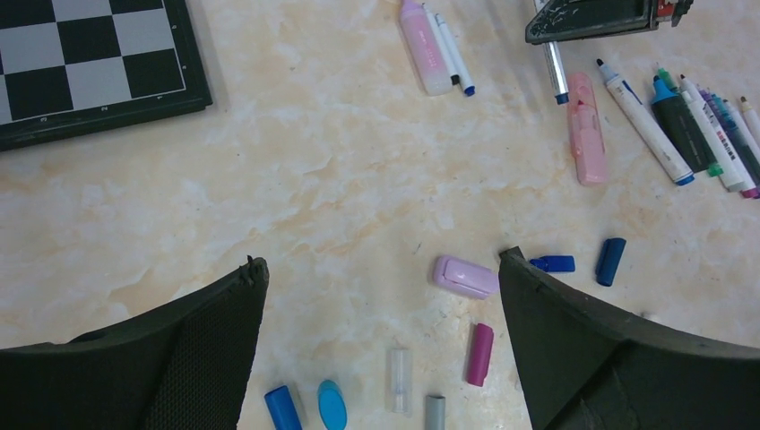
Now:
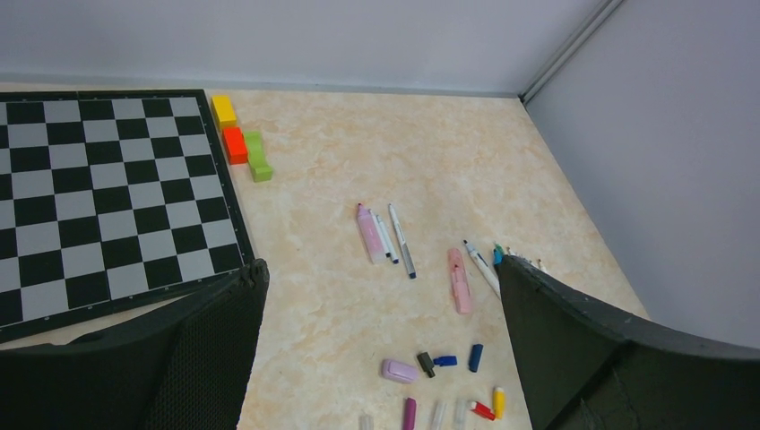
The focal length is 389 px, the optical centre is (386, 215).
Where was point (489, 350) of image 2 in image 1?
[637, 250]
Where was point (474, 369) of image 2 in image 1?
[606, 281]
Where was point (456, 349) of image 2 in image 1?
[574, 245]
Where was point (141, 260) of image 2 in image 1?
[2, 72]
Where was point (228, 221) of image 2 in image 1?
[161, 13]
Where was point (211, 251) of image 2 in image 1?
[128, 60]
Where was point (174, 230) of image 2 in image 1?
[62, 24]
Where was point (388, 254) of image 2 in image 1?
[455, 79]
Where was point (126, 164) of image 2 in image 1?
out of view
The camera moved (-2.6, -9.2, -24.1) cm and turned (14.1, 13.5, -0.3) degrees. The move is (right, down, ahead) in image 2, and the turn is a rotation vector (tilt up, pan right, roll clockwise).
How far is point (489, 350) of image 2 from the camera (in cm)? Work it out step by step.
Match in image 1: (637, 250)
Lens distortion: small
With the camera's turn undone = (637, 250) rotated by (-14.1, -13.5, 0.3) degrees = (531, 342)
Disparity in x = 531 - 489 = 42 px
Pixels from centre = 531 - 386 = 145 px
Depth = (focal length * move right - pixels from centre * move ahead) / disparity = (389 * (-2.6) - 145 * (-24.1)) / 42 = (-1011.4 - (-3494.5)) / 42 = 2483.1 / 42 = 59.1 cm
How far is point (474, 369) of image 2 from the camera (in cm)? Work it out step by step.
Match in image 1: (606, 281)
Lens distortion: small
With the camera's turn undone = (606, 281) rotated by (-14.1, -13.5, 0.3) degrees = (508, 375)
Disparity in x = 508 - 474 = 34 px
Pixels from centre = 508 - 386 = 122 px
Depth = (focal length * move right - pixels from centre * move ahead) / disparity = (389 * (-2.6) - 122 * (-24.1)) / 34 = (-1011.4 - (-2940.2)) / 34 = 1928.8 / 34 = 56.7 cm
